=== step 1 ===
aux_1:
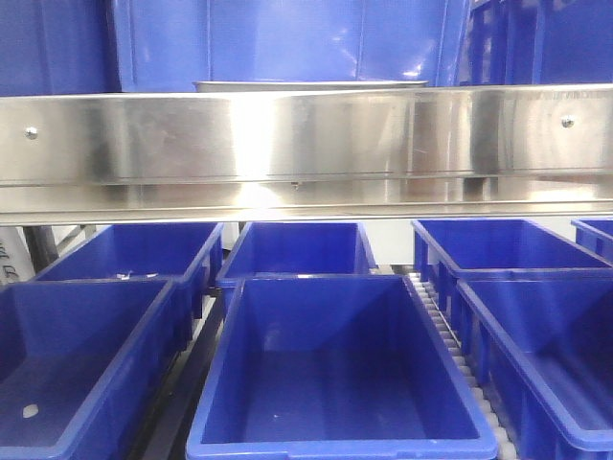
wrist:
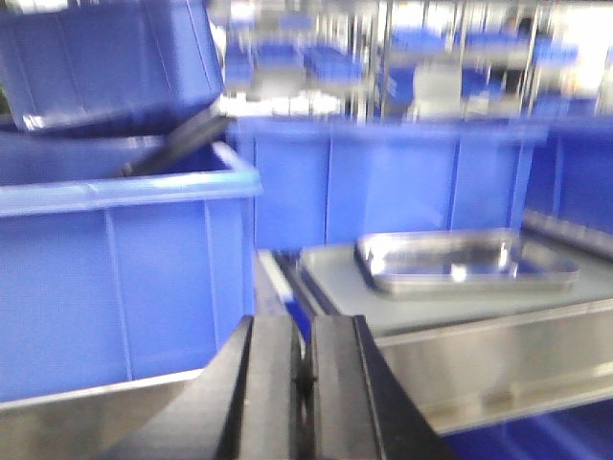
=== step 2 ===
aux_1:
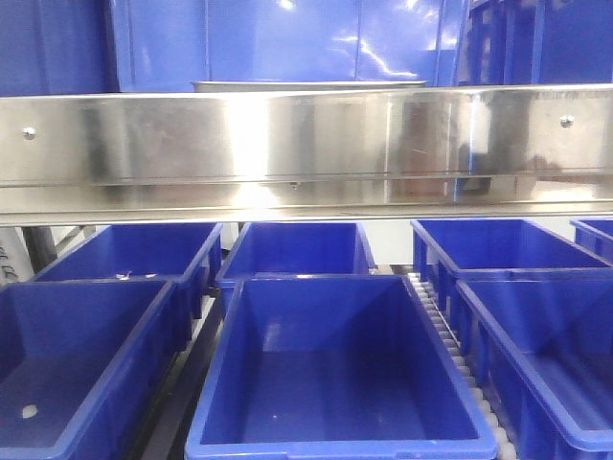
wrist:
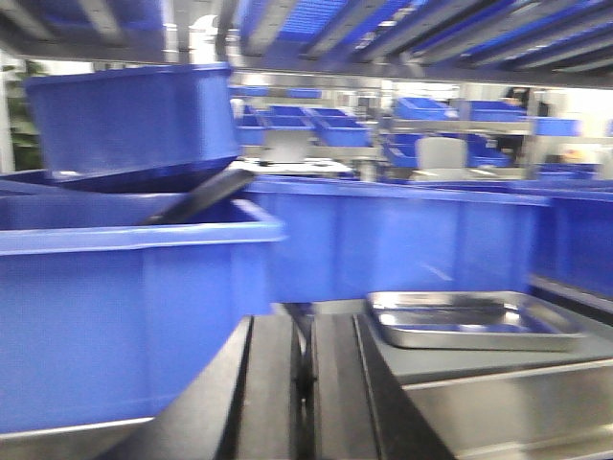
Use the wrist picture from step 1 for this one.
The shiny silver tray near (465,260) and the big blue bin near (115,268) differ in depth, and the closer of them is the big blue bin.
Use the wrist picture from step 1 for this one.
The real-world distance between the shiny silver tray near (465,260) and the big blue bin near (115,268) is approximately 45.9 cm.
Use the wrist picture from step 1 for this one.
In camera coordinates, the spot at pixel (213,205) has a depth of 35.9 cm.
